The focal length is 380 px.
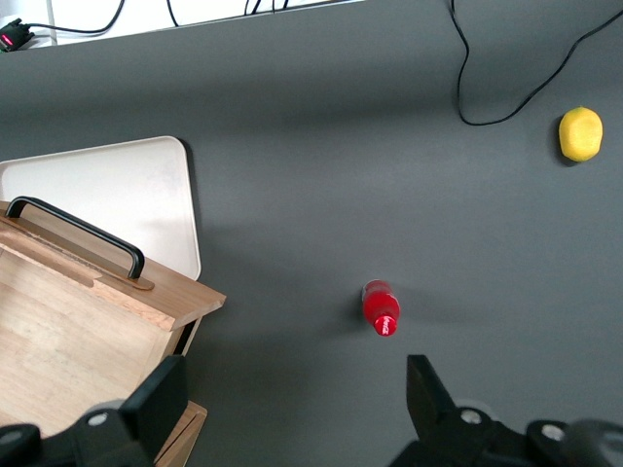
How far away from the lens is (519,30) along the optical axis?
601 millimetres

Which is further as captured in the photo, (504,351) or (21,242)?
(504,351)

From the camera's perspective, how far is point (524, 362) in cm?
62.5

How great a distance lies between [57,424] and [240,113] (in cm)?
52.4

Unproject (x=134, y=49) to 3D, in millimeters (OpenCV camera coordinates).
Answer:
(-322, -328, 660)

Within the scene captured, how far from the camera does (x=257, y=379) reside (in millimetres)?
669

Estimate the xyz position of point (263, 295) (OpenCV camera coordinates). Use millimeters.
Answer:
(-93, 108, 661)

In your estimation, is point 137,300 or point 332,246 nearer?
point 137,300

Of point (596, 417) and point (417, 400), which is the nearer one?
point (417, 400)

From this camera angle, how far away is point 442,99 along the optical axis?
61.7 centimetres

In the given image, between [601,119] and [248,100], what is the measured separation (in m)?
0.578

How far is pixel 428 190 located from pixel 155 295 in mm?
447

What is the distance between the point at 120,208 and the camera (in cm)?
67.8

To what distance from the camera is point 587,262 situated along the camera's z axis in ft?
1.996

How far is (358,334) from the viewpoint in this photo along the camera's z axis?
0.648 meters

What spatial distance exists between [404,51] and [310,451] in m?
0.714

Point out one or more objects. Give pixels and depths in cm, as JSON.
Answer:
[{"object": "handle", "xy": [90, 228], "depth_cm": 40.5}]

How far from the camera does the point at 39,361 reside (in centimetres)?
47.6
